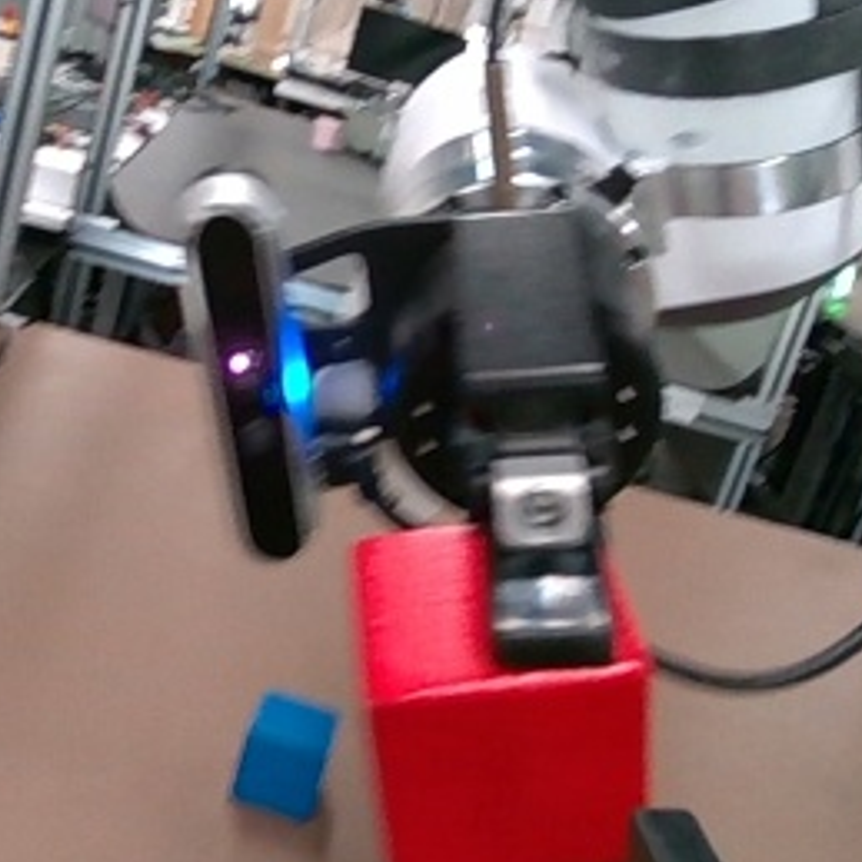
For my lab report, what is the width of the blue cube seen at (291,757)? 2.0 in.
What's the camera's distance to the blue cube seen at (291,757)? 29.8 in.
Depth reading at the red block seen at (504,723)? 12.7 in.
